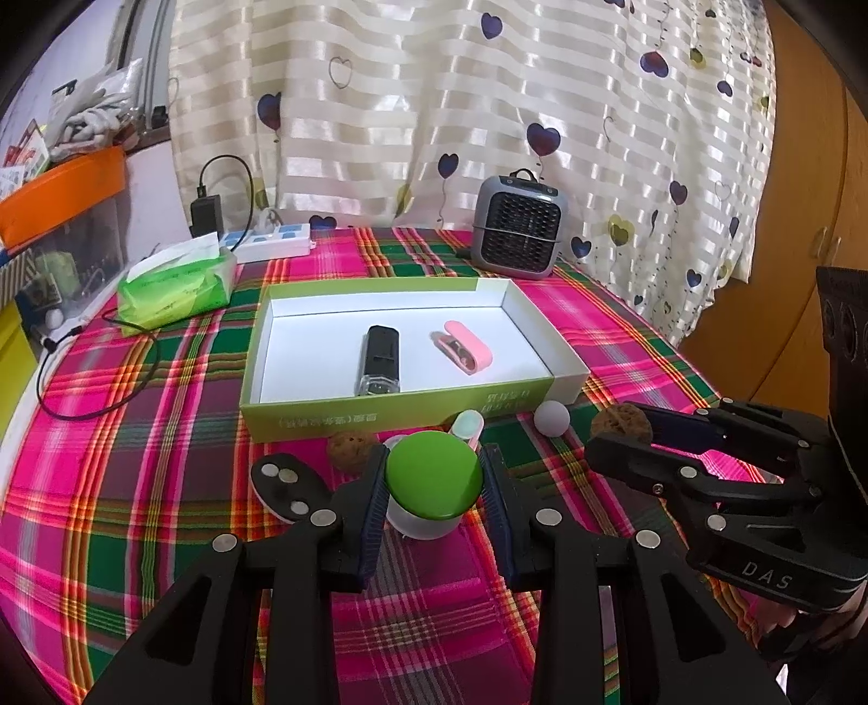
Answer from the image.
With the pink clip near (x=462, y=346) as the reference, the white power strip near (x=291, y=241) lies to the left in the picture.
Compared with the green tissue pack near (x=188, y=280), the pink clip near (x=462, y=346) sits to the right in the photo.
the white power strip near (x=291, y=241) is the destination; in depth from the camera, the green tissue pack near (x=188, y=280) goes farther
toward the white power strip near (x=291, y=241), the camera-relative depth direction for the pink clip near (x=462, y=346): farther
